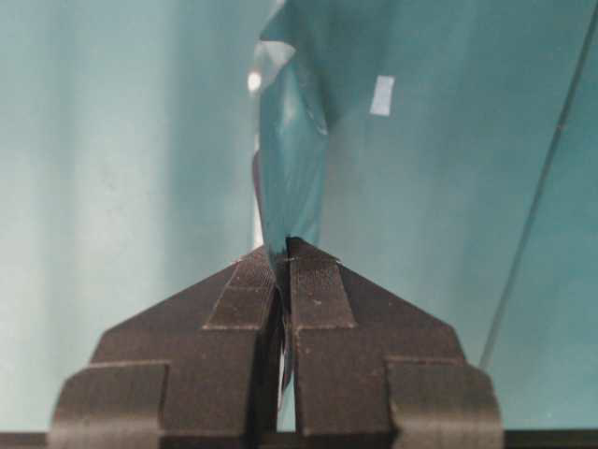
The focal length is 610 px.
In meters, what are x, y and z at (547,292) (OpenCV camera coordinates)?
(0.136, 0.032, 0.328)

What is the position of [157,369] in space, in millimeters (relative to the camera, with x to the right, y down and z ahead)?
(-18, 18, 80)

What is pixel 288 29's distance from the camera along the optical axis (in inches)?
10.37

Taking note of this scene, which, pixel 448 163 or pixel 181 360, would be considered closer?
pixel 181 360

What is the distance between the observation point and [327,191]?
30.2 cm

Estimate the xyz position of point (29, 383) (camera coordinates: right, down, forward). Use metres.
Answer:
(-0.162, 0.092, 0.370)

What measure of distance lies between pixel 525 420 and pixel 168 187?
256mm

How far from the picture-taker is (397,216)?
0.309 m

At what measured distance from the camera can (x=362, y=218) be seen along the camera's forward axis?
31.0 centimetres

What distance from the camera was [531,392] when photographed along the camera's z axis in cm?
36.2

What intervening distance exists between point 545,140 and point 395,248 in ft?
0.292

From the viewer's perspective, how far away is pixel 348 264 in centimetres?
32.3

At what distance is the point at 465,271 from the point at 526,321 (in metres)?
0.049

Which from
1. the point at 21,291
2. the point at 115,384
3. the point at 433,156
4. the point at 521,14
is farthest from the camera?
the point at 21,291

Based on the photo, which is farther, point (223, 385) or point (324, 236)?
point (324, 236)

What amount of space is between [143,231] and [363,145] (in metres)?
0.122

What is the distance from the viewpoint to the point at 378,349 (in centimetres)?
8.3

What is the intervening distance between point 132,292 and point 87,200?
2.29 inches

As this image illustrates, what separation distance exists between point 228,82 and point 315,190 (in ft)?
0.210

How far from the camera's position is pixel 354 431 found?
77mm

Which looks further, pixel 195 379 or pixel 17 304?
pixel 17 304

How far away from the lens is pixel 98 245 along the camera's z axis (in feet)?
1.059

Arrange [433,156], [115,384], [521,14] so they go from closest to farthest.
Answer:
[115,384], [521,14], [433,156]
